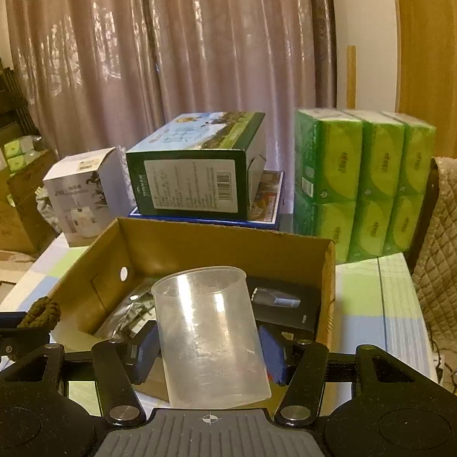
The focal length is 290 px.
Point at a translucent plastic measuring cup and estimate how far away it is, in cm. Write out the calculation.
Pixel: (206, 336)
Edge pixels: (160, 348), (257, 330)
Size in pixels = √((257 − 160)² + (348 − 330)²) = 99 px
True size ≈ 4.6 cm
Depth = focal length × true size / size in pixels = 290 × 4.6 / 99 = 13.5 cm
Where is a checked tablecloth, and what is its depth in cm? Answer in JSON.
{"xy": [378, 301], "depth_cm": 42.8}
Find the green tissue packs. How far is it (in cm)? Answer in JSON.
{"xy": [362, 184], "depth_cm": 41.0}
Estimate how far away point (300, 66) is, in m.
1.031
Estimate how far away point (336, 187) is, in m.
0.413
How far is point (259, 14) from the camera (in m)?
0.940
